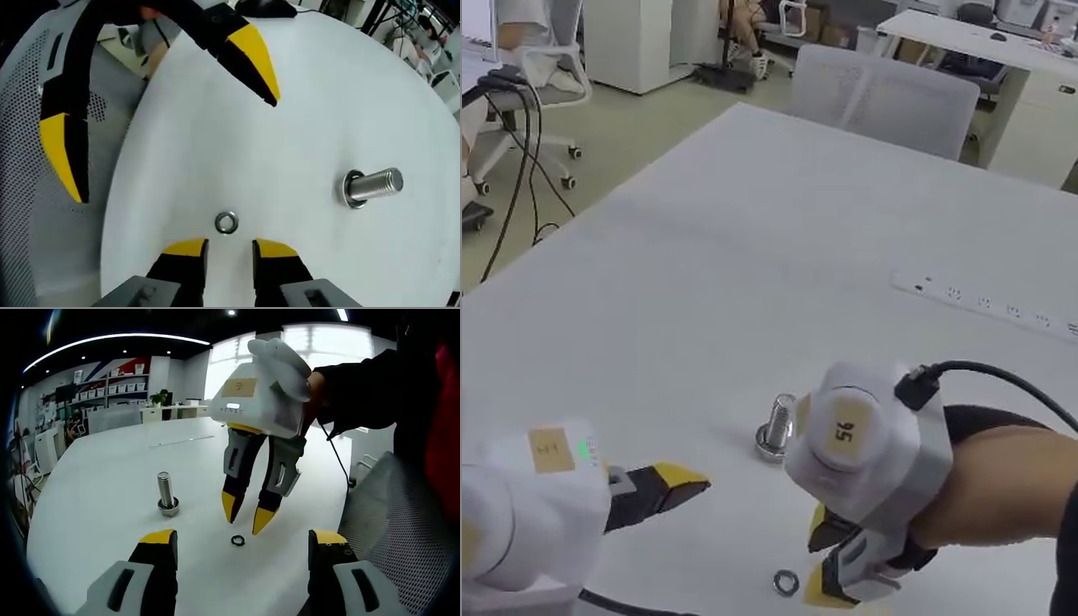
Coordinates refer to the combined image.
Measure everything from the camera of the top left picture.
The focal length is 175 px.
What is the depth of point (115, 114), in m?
0.164
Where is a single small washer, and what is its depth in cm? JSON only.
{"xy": [225, 223], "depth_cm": 13.9}
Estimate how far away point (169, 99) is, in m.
0.172
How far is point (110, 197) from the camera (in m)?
0.149
